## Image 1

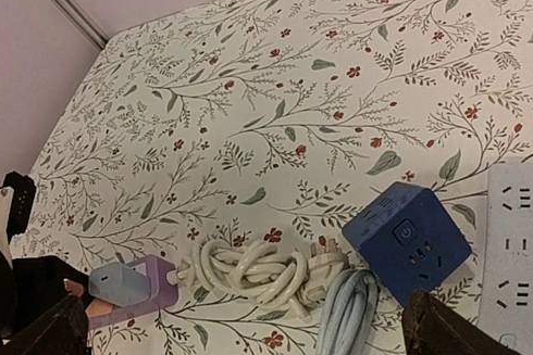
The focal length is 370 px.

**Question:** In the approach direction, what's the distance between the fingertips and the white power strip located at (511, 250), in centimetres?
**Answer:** 7.9 cm in the pointing direction.

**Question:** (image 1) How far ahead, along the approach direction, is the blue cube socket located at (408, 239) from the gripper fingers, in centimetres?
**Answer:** 9.1 cm more.

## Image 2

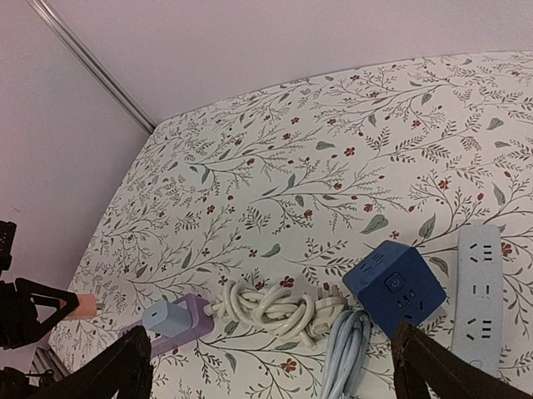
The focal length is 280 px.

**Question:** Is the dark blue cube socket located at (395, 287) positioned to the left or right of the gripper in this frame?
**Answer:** From what I can see, right.

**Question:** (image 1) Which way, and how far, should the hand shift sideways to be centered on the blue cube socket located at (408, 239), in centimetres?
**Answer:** For the blue cube socket located at (408, 239): 10.0 cm right.

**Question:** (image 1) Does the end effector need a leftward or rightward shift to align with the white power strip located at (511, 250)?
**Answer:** Right, no doubt.

